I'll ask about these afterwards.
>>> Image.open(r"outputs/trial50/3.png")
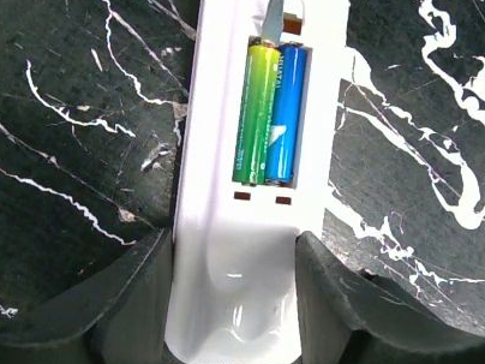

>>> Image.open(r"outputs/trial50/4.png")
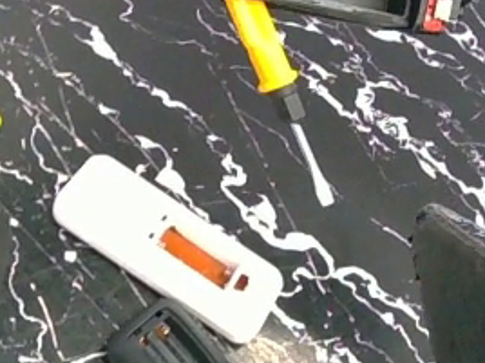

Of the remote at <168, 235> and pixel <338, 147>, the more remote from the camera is pixel <338, 147>.
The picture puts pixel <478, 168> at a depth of 52.9 centimetres.
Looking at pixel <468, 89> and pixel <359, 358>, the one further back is pixel <468, 89>.
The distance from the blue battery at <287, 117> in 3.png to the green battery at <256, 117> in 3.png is 1.0 centimetres.
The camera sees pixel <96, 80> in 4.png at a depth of 45.2 centimetres.
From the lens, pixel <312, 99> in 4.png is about 50.8 centimetres away.
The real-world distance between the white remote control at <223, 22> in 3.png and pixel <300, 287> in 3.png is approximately 8.3 centimetres.
